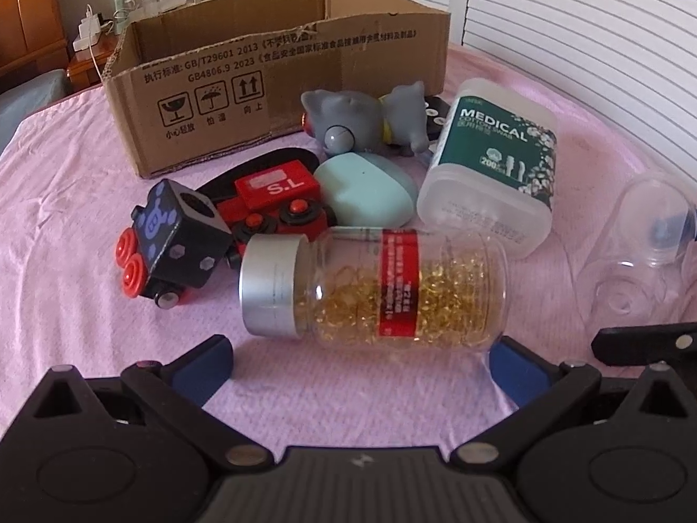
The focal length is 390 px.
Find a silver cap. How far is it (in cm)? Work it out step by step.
Location: (267, 265)
Opposite edges: (266, 336), (275, 234)
Span in the image = sqrt((275 - 266)**2 + (336 - 234)**2) = 102 px
Actual span ~ 3.7 cm
Distance = focal length * actual span / span in the image = 390 * 3.7 / 102 = 14.1 cm
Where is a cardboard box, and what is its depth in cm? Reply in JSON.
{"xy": [206, 80], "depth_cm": 21.0}
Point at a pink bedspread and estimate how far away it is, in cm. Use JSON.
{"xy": [36, 299], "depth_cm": 16.1}
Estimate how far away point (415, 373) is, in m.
0.145
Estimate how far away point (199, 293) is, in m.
0.171
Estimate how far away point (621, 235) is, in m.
0.178
